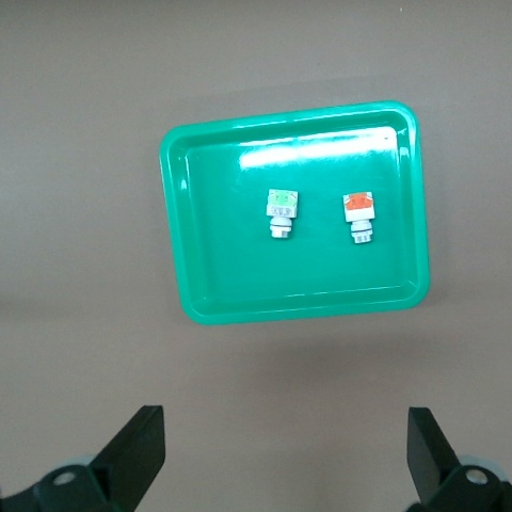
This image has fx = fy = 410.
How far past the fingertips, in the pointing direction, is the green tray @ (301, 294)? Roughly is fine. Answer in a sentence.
Measured along the approach axis, the fingertips are short of the green tray @ (301, 294) by 41 cm.

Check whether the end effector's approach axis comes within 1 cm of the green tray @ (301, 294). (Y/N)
N

